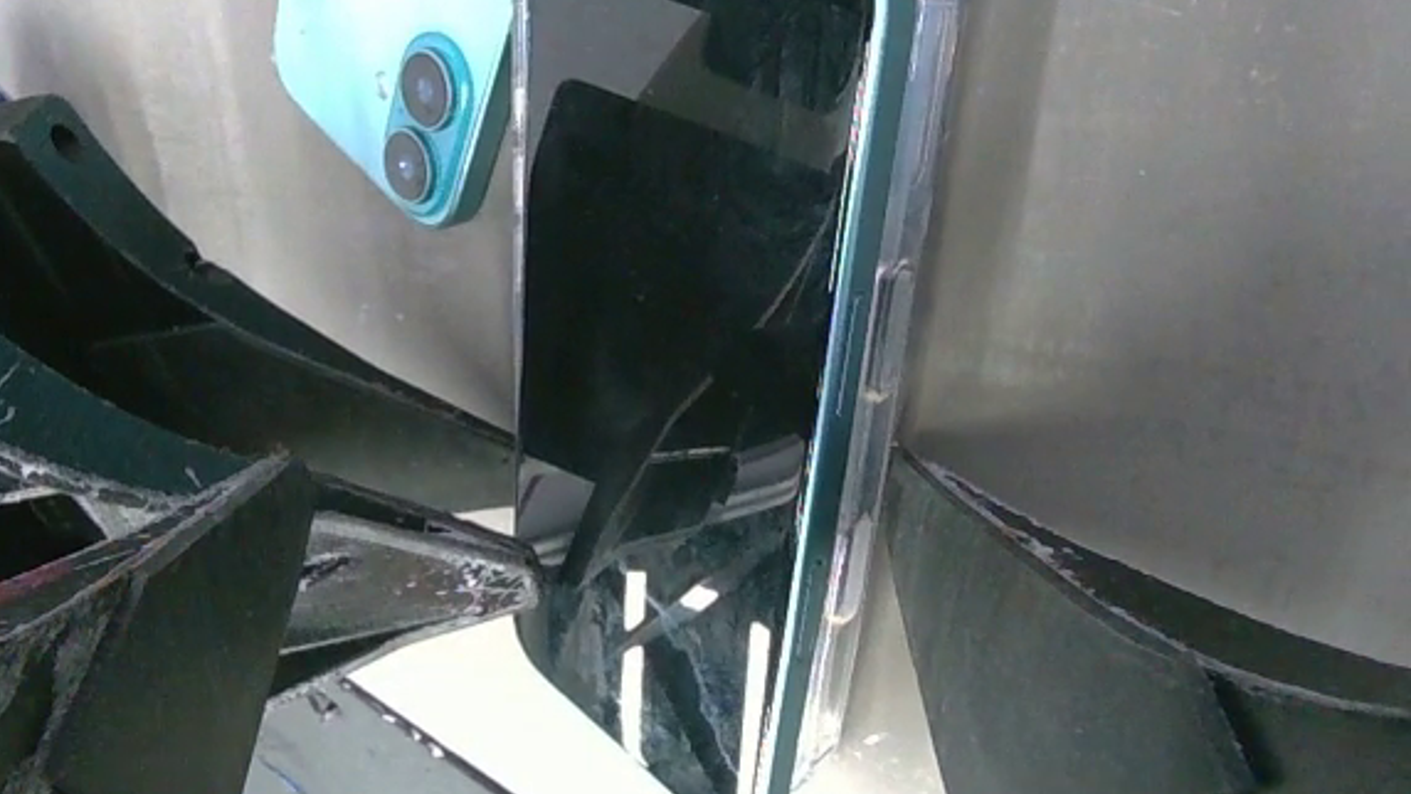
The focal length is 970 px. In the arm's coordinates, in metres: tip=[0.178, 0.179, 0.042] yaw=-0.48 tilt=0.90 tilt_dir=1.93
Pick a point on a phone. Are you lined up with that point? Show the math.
Phone: at (733, 48)
Spot straight below the gripper: (647, 454)
Error right in the image ~ 0.014 m
Error up in the image ~ 0.064 m
Image right, in the arm's axes = (cos(yaw), sin(yaw)) = (cos(-0.48), sin(-0.48)) = (0.887, -0.462)
Image up, in the arm's axes = (-sin(yaw), cos(yaw)) = (0.462, 0.887)
Move = error right * image right + error up * image up = 0.014 * (0.887, -0.462) + 0.064 * (0.462, 0.887) = (0.042, 0.050) m
Goal = tip + move = (0.178, 0.179) + (0.042, 0.050) = (0.220, 0.229) m
Length of the move = sqrt(0.042**2 + 0.050**2) = 0.065 m
Lined up (within 0.02 m)? 0.065 >= 0.02, so no
